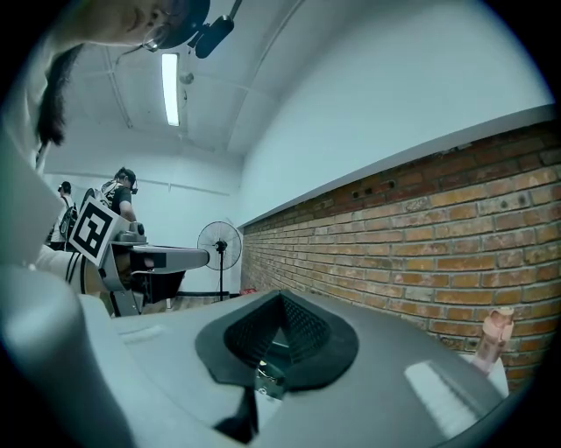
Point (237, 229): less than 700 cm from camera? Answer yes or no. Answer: Yes.
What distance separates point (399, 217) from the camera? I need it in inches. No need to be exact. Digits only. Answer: 19
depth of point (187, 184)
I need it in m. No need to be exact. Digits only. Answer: 2.38
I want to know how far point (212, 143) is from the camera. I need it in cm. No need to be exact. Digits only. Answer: 260
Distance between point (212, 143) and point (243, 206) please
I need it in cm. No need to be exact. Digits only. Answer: 183
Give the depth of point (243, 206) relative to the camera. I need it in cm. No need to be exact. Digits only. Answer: 235
